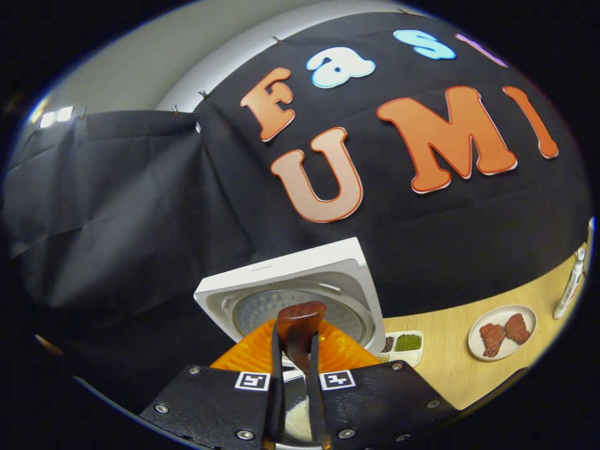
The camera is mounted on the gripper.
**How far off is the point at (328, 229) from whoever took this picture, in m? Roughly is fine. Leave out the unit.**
0.68

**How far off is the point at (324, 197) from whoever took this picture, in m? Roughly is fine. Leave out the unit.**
0.66

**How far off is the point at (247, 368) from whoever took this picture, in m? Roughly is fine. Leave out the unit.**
0.07

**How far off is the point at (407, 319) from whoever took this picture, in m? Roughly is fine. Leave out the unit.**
0.50

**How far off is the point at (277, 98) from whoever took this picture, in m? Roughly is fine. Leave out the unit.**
0.62

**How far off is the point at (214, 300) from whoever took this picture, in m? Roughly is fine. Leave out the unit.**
0.22

